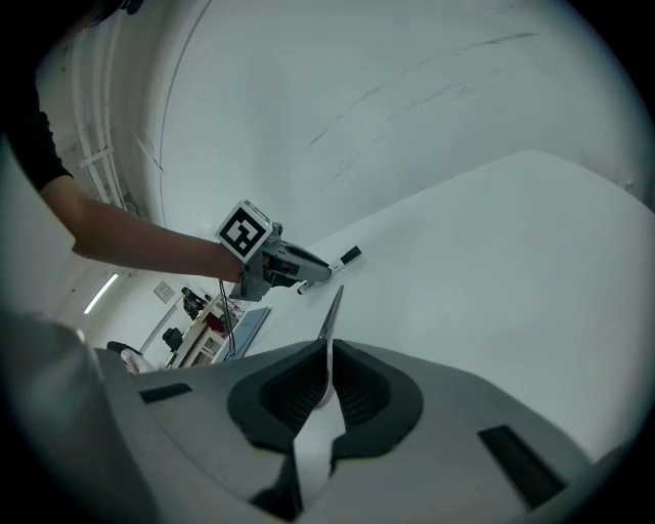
Along the viewing direction, how far away is the spot at x=397, y=188? Round it.
20 inches.
Is the spot at x=434, y=279 or is the spot at x=311, y=155 the farther one from the camera?
The spot at x=311, y=155.
camera to the spot at x=457, y=188 distance pls
Round it.
9 inches.
Give the depth of the spot at x=412, y=197 relative to the camera. Round it.
13 inches.
How far does the spot at x=235, y=186 lie from the point of view of this shot? Round it.
31 inches.
